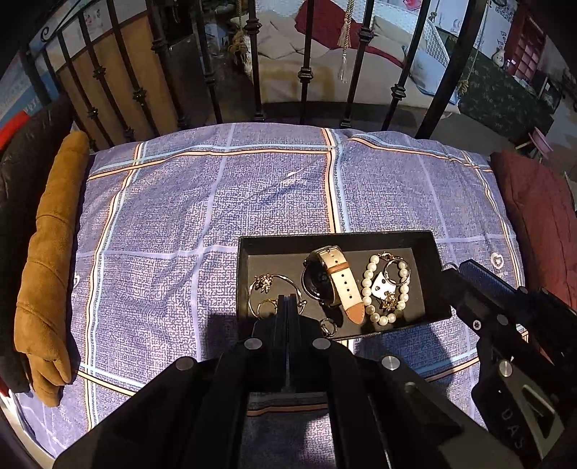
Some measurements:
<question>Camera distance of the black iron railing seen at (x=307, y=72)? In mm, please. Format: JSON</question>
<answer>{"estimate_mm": 384}</answer>
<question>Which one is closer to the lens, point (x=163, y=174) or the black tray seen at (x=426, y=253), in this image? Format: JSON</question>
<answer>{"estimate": "black tray seen at (x=426, y=253)"}</answer>
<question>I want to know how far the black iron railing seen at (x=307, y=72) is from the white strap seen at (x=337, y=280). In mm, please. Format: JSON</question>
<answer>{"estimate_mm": 464}</answer>
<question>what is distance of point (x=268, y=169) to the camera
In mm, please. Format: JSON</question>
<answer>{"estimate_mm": 276}</answer>
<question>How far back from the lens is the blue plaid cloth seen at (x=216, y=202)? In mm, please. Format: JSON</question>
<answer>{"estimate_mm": 248}</answer>
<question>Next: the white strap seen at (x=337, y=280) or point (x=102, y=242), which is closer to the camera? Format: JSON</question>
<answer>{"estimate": "white strap seen at (x=337, y=280)"}</answer>
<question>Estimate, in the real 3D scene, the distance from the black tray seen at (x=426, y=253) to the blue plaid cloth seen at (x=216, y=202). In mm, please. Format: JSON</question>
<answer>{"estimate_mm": 246}</answer>
